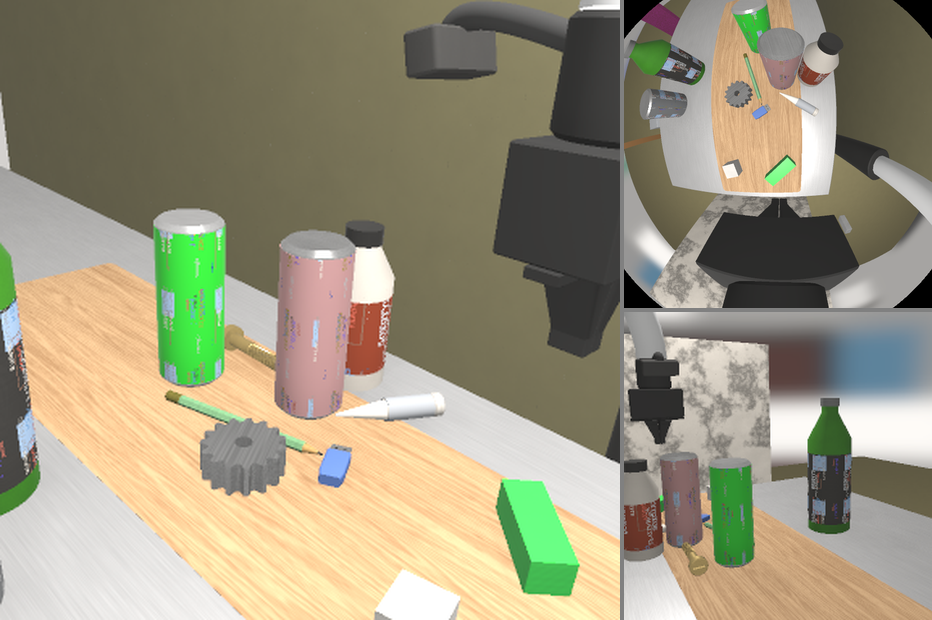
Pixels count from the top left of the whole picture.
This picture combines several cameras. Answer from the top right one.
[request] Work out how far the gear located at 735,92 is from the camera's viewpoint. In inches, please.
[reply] About 8 in.
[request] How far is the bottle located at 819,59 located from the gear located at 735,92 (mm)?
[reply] About 169 mm.
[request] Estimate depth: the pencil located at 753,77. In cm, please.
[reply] About 21 cm.
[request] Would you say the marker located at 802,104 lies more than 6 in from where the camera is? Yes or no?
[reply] Yes.
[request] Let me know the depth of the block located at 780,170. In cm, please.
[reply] About 24 cm.
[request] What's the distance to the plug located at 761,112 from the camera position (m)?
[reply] About 0.23 m.
